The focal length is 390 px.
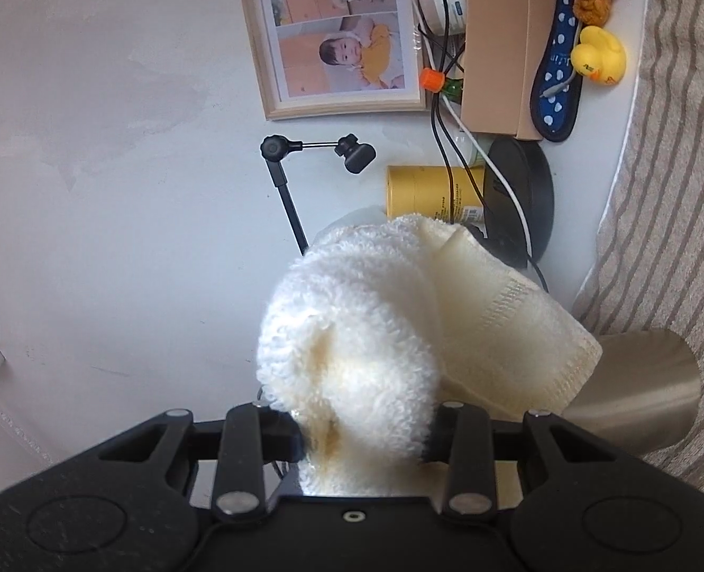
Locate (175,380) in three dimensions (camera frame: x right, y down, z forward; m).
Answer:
(-0.455, 0.242, 0.926)

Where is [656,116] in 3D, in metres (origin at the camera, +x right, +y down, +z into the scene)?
(0.198, -0.113, 0.182)

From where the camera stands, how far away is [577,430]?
7.4 cm

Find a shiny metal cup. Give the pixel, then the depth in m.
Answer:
(644, 389), 0.174 m

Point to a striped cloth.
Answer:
(697, 194)

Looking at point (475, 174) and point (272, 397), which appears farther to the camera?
point (475, 174)

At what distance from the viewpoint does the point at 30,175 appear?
1.831 ft

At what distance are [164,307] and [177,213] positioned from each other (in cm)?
24.0

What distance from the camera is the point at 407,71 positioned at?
44.0 cm

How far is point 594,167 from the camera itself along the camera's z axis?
278mm

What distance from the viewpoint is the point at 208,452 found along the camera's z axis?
8.5 centimetres

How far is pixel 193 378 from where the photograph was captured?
3.016ft

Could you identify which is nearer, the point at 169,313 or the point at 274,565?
the point at 274,565

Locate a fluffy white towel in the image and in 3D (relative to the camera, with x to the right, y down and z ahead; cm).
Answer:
(380, 337), at (0.7, 1.2, 9.5)

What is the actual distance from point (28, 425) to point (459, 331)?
1.855 meters

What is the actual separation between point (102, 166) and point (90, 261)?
0.230 metres

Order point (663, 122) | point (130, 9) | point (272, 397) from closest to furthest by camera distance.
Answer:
point (272, 397)
point (663, 122)
point (130, 9)

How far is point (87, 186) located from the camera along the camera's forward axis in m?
0.584

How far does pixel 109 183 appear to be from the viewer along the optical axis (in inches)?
23.04

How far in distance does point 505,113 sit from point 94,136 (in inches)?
24.38
